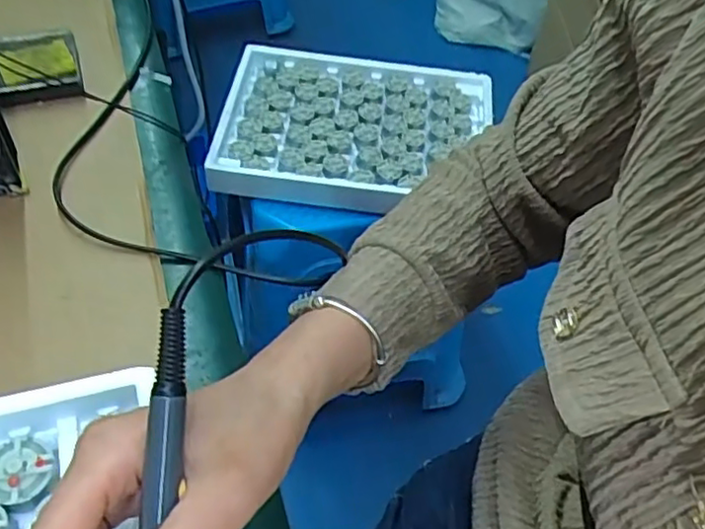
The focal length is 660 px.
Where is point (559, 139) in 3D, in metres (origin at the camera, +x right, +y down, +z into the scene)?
(0.103, -0.062, 0.329)

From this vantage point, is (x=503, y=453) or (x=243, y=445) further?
(x=503, y=453)

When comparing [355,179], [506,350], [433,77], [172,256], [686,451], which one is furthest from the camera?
[506,350]

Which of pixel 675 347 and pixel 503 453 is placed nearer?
pixel 675 347

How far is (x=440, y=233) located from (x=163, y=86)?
292mm

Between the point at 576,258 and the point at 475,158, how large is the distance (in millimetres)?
139

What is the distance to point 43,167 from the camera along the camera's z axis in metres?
0.462

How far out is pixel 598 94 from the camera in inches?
11.55

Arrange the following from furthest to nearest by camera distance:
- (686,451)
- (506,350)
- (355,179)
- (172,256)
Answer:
(506,350) > (355,179) > (172,256) > (686,451)

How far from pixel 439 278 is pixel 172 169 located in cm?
23.4

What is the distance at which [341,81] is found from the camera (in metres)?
0.902

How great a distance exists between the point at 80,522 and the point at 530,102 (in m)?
0.296

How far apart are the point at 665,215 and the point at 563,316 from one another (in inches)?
2.37

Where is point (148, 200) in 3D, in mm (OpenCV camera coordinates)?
(-145, -45, 467)

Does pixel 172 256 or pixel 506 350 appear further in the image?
pixel 506 350

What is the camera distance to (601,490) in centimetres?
25.6

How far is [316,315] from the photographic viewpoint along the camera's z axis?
1.055 feet

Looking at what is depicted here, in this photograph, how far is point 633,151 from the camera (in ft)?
0.813

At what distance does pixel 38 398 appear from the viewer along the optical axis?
1.037 feet

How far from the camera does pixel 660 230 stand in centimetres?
23.3

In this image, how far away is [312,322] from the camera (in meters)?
0.320

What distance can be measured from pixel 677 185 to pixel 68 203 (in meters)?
0.362

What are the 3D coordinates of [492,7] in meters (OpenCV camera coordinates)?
(0.388, -0.715, 1.830)
